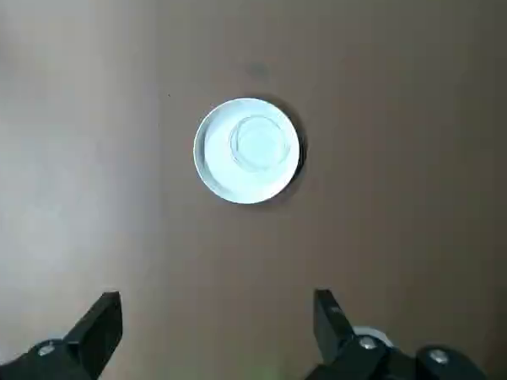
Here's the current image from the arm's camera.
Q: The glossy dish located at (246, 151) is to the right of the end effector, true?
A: Yep
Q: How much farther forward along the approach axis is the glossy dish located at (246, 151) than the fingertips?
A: Approximately 17.2 inches
